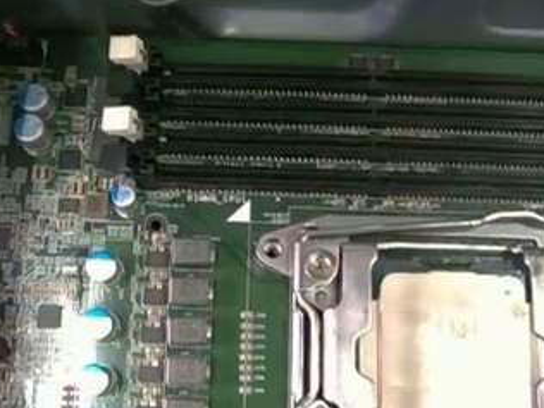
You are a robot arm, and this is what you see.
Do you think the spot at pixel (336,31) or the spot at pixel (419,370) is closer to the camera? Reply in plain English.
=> I'd say the spot at pixel (419,370).
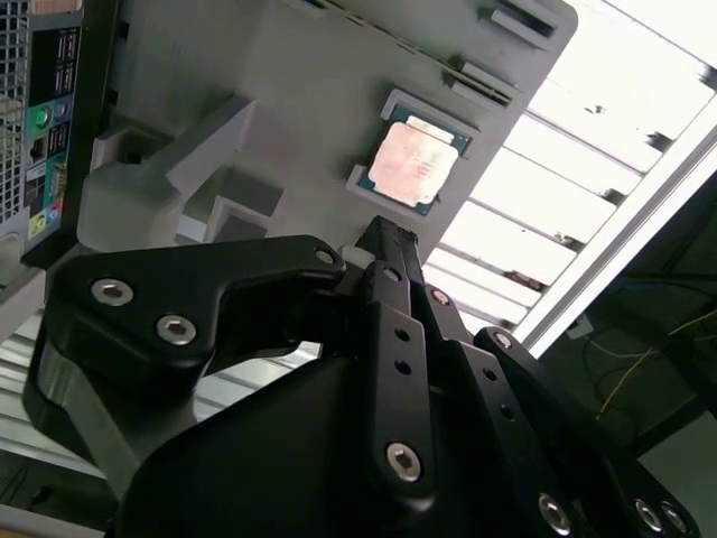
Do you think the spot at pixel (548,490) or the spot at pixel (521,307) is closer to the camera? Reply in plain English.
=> I'd say the spot at pixel (548,490).
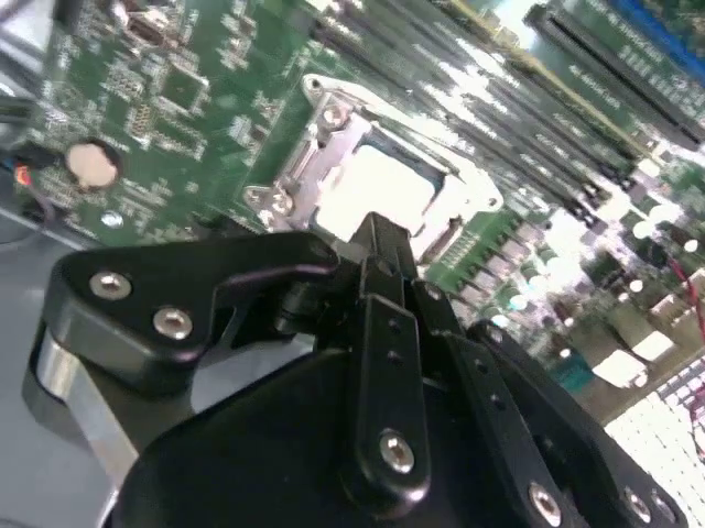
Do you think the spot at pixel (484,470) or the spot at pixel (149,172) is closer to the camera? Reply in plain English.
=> I'd say the spot at pixel (484,470).
